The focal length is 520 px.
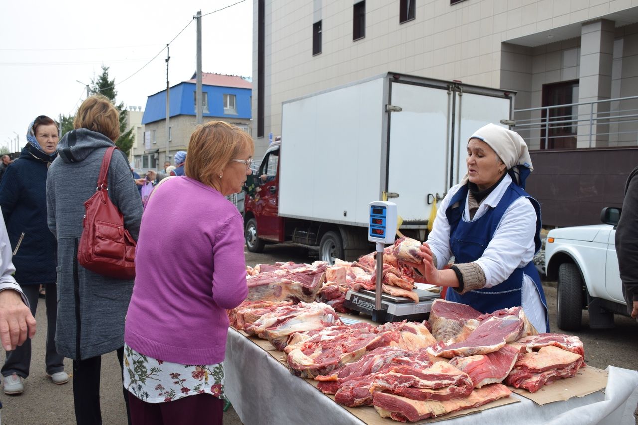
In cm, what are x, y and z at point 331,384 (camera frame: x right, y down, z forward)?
(5, 76, 230)

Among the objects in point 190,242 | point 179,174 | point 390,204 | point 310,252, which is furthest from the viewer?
point 310,252

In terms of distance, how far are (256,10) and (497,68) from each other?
1682 centimetres

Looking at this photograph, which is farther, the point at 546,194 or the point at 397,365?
the point at 546,194

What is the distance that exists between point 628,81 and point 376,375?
45.3ft

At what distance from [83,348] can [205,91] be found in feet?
165

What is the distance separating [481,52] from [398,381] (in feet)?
48.3

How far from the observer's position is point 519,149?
2961 millimetres

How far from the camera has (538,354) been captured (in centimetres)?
241

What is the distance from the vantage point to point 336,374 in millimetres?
2318

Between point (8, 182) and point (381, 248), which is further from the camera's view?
point (8, 182)

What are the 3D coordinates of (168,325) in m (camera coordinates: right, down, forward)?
(-0.64, 0.48, 2.22)

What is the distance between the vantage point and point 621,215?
3.15 m

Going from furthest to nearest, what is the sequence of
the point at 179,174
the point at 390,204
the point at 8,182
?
the point at 179,174, the point at 8,182, the point at 390,204

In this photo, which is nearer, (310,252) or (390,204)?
(390,204)

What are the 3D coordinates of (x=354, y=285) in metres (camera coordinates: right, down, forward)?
(0.24, 0.49, 3.53)

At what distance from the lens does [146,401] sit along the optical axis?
2318mm

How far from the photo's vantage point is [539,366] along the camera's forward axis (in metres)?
2.30

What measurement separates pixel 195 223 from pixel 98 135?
5.17 feet

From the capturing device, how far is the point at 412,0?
706 inches

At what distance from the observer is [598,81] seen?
12641 millimetres

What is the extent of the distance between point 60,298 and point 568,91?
14.8m

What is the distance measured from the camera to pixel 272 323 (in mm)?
3027
